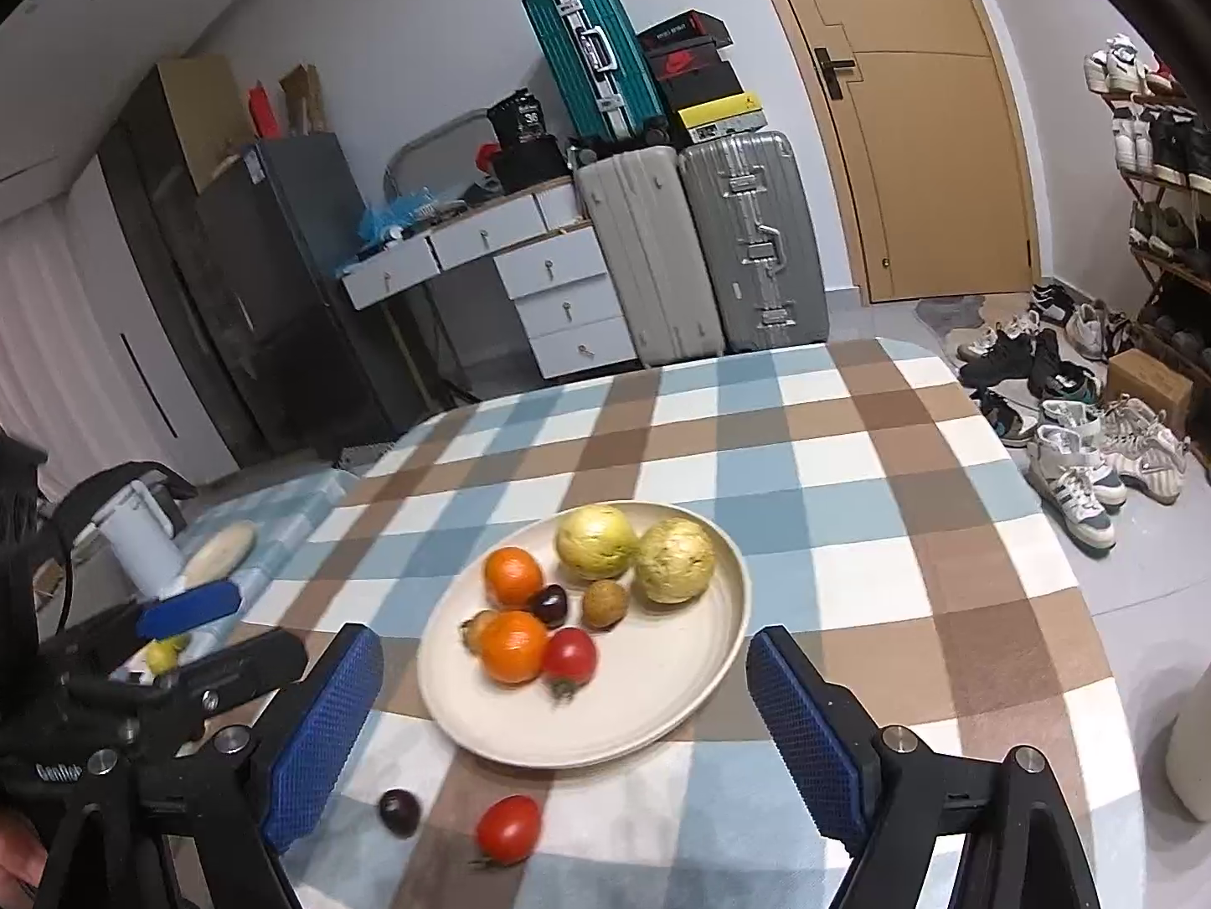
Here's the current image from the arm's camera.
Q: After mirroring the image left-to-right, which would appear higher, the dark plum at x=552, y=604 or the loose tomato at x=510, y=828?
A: the dark plum
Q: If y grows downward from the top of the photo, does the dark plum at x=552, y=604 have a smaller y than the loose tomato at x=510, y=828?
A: yes
